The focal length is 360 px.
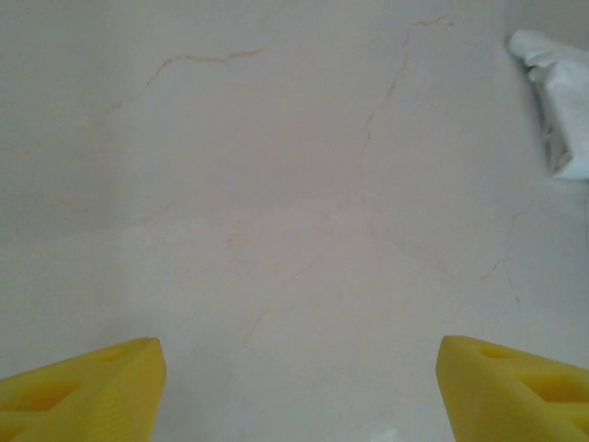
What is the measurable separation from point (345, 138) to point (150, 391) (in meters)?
0.23

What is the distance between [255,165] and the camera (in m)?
0.24

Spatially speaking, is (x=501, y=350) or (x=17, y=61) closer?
(x=501, y=350)

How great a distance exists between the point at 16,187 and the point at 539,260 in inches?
15.76

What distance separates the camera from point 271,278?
0.23 metres

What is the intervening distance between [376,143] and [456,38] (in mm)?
180

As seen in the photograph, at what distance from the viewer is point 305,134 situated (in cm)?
26.6

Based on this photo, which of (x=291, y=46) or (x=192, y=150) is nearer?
(x=192, y=150)

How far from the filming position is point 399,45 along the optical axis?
1.094 ft

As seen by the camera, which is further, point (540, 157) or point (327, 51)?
point (540, 157)

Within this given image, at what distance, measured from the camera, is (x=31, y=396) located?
0.07 m

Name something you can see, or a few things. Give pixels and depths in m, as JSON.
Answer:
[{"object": "shirt", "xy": [560, 101], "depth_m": 0.377}]

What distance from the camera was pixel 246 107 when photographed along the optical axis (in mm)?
253

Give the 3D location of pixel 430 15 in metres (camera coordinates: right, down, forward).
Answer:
(0.137, -0.208, 0.364)

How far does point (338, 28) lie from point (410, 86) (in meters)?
0.08

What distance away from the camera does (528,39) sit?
0.41 meters

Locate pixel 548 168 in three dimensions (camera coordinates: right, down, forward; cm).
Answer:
(26.4, -5.3, 37.2)

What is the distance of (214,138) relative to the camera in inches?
9.37
